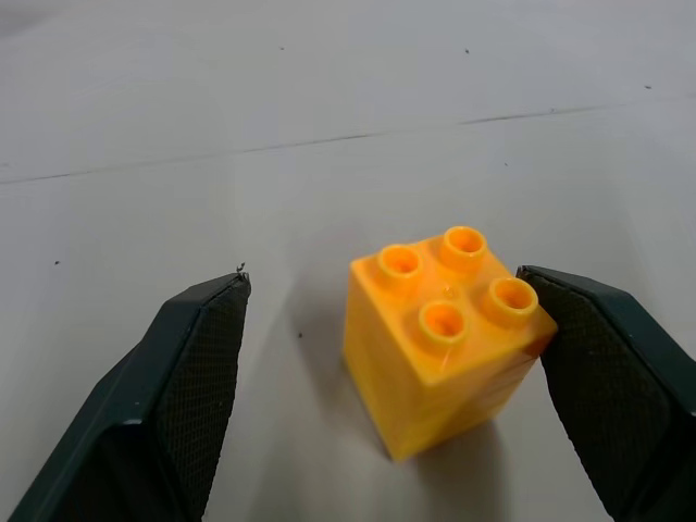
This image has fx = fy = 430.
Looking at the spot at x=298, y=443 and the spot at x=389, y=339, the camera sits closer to the spot at x=389, y=339.
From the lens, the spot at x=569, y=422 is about 8 centimetres away.
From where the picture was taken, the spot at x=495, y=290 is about 9 centimetres away.
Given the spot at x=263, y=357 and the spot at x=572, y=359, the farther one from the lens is the spot at x=263, y=357.
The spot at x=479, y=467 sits 11 centimetres from the camera.
